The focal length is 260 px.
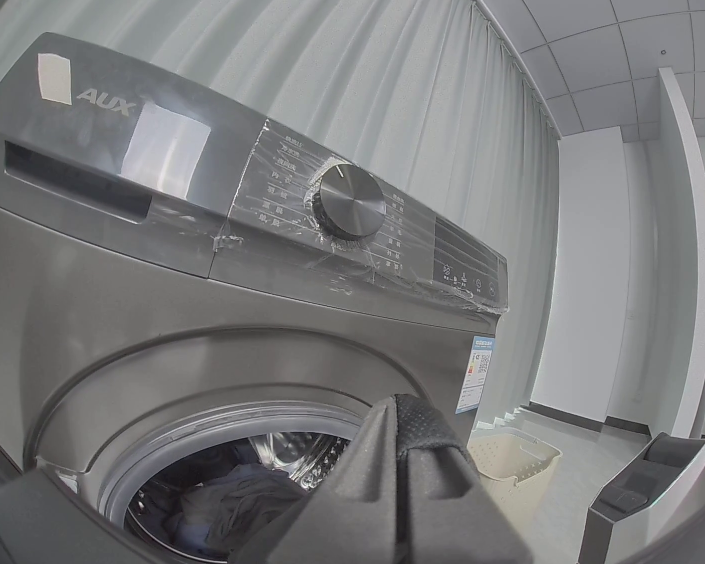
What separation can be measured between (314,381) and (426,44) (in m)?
1.489

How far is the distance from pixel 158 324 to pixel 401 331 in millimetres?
195

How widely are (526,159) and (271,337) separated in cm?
212.8

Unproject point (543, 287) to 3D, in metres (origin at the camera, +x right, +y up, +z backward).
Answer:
(1.596, -0.069, -1.832)

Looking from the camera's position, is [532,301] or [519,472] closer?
[519,472]

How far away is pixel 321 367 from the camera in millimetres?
214

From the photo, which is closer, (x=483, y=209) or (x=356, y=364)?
(x=356, y=364)

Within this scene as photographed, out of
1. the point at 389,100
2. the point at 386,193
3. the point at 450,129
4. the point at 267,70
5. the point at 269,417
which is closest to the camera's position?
the point at 269,417

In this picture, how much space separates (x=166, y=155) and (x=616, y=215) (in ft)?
9.489

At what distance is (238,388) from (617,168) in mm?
3157

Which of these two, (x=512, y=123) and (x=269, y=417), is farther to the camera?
(x=512, y=123)

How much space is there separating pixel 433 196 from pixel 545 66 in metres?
1.995

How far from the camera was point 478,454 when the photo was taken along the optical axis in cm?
75.9

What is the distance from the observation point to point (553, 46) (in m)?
1.173

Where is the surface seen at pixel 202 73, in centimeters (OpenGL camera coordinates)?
(-42.9, 54.5, -53.4)

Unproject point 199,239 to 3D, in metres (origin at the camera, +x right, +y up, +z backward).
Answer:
(-0.095, 0.025, -0.150)

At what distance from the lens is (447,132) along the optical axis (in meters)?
1.052

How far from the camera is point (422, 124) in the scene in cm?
96.4

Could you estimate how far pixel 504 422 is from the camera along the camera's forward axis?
5.436 feet

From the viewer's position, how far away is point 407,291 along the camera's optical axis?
23.9 centimetres

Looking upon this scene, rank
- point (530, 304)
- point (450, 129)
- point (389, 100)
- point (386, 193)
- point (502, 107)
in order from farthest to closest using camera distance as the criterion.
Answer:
point (530, 304), point (502, 107), point (450, 129), point (389, 100), point (386, 193)

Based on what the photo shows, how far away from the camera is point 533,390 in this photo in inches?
75.70

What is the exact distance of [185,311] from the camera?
0.499ft
